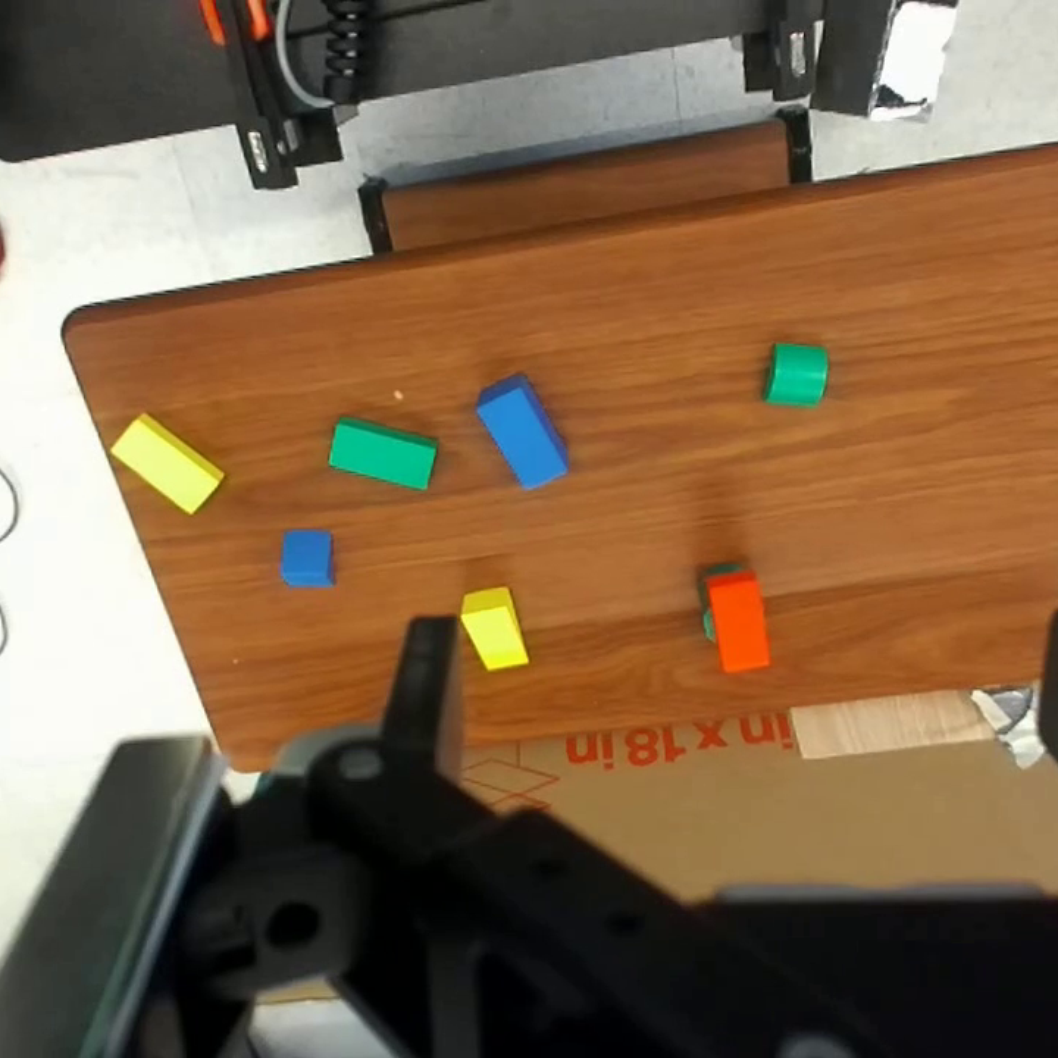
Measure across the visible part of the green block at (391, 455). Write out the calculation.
Real size ~ 6.2 cm
Edge pixels: (333, 440), (432, 466)
Size in pixels = sqrt((432 - 333)**2 + (466 - 440)**2) = 102 px
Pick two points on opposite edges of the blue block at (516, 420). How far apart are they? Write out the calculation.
Real size ~ 6.4 cm
Edge pixels: (495, 383), (550, 480)
Size in pixels = sqrt((550 - 495)**2 + (480 - 383)**2) = 112 px
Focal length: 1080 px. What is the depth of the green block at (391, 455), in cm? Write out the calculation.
Depth = focal length * real size / size in pixels = 1080 * 6.2 / 102 = 65.6 cm
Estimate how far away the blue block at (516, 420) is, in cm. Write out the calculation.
Depth = focal length * real size / size in pixels = 1080 * 6.4 / 112 = 61.7 cm
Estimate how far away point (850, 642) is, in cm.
71.3
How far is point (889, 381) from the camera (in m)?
0.629
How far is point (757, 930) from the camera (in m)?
0.088
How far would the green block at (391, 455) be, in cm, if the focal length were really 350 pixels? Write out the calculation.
Depth = focal length * real size / size in pixels = 350 * 6.2 / 102 = 21.3 cm
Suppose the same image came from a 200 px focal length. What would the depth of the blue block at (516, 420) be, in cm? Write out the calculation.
Depth = focal length * real size / size in pixels = 200 * 6.4 / 112 = 11.4 cm
